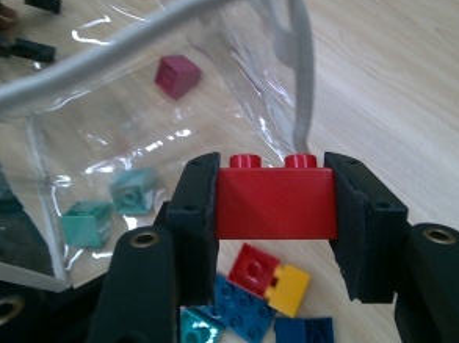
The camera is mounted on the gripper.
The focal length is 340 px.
> For a 2 inches opening, is the magenta toy brick at 179,72 narrow enough? Write 1 for yes and 0 for no.
1
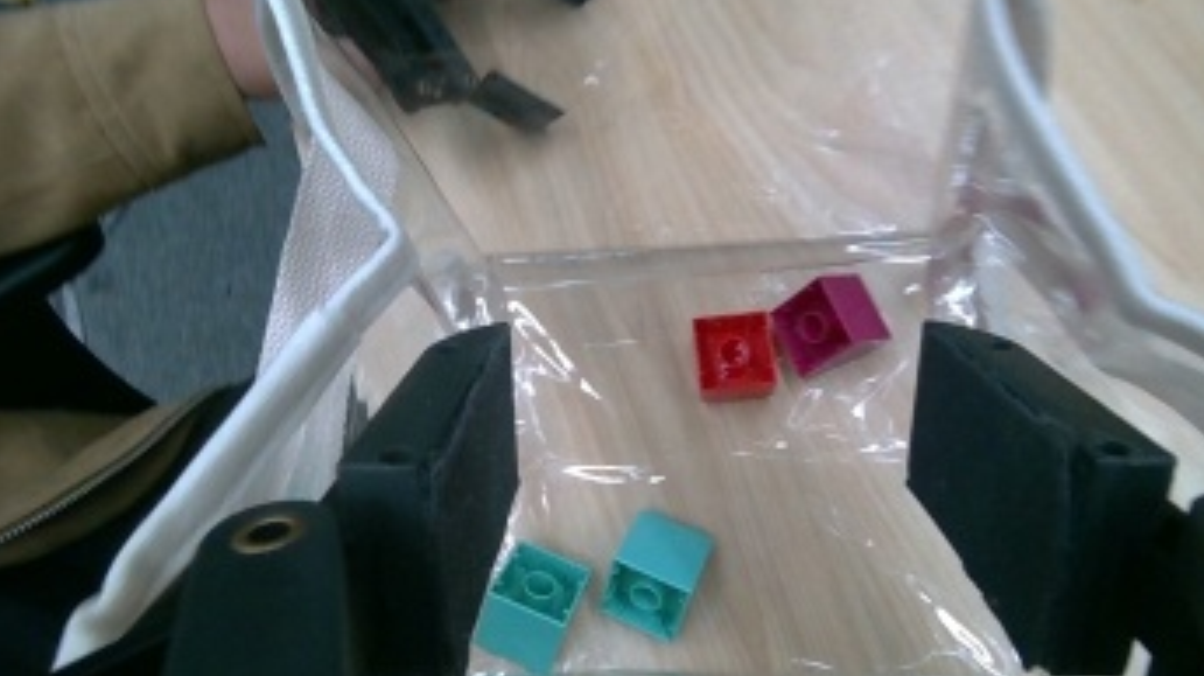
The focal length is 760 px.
> For a 2 inches opening, is the red block at 736,341 narrow enough? Write 1 for yes and 0 for no.
1
